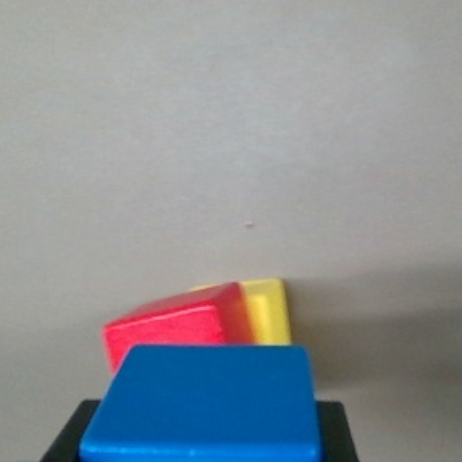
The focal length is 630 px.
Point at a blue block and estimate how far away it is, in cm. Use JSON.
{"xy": [199, 448], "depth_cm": 12.8}
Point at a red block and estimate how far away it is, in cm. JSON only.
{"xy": [207, 315], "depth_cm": 24.1}
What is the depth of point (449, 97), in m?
0.31
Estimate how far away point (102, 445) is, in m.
0.13
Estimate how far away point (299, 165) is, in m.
0.33
